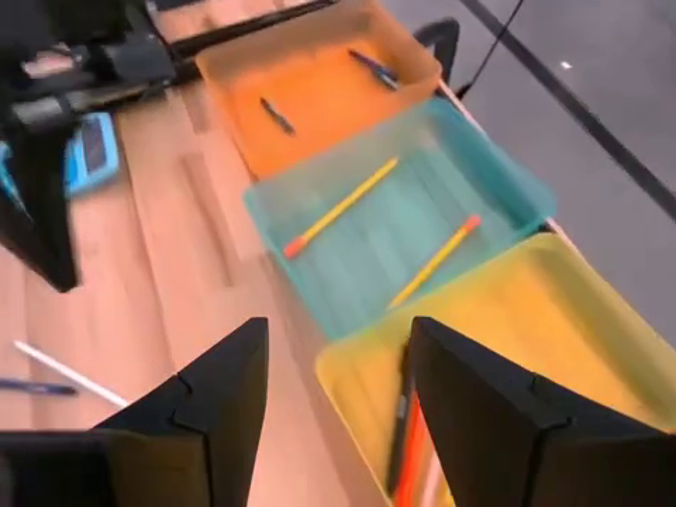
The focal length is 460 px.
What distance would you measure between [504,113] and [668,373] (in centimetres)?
161.8

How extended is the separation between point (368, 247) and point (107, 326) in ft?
0.944

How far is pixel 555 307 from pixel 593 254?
1187 millimetres

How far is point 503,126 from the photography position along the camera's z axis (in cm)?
178.8

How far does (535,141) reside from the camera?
1748 millimetres

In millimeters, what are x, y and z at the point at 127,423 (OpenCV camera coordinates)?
(-27, 22, 56)

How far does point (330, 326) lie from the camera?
0.459 m

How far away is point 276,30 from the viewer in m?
0.630

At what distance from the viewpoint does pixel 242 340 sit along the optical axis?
0.088m

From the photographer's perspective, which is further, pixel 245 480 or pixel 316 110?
pixel 316 110

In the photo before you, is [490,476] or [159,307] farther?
[159,307]

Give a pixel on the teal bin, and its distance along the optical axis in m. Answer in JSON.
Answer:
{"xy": [496, 176], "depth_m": 0.518}

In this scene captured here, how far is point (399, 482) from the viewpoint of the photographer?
38.4cm

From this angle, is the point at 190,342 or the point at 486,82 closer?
the point at 190,342

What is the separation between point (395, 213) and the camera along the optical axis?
529mm

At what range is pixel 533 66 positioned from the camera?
196.6 cm

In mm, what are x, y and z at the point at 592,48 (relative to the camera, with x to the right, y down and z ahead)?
(1078, -875, 2019)
